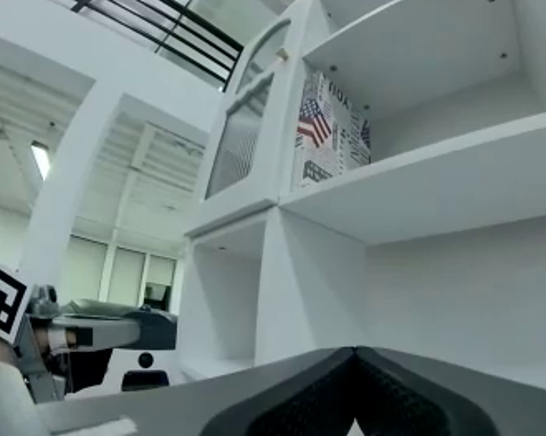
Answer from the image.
Would point [156, 293] be more than 290 cm from the camera in this shot? Answer yes or no.
Answer:
Yes
i need the depth for point [457, 35]
Use cm.
Answer:
30.9
At what distance from the camera does point [517, 284] appear (cm)?
Answer:
26.0
